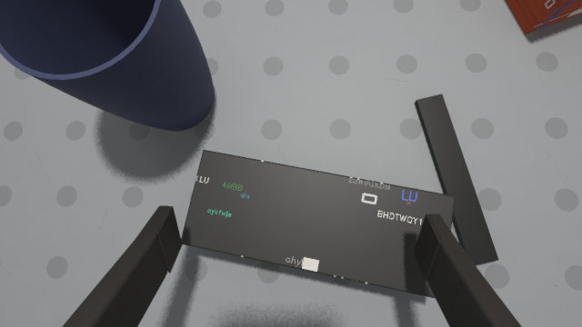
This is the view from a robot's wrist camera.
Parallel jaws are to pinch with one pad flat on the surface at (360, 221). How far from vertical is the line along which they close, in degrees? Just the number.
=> 0
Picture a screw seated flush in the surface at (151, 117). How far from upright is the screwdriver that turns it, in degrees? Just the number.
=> 84
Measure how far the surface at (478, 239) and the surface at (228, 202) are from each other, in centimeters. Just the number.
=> 14.2
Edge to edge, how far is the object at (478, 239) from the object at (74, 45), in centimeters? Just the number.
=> 12.6
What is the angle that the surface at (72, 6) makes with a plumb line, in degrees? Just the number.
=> 3
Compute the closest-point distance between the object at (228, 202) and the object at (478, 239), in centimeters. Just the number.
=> 0.6
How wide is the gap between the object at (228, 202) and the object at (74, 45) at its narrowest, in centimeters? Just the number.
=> 2.1
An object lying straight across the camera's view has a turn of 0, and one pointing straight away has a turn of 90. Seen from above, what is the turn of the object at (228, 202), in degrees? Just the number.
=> 11
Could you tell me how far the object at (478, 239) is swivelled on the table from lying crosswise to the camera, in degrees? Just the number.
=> 77
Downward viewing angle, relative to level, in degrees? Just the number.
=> 79
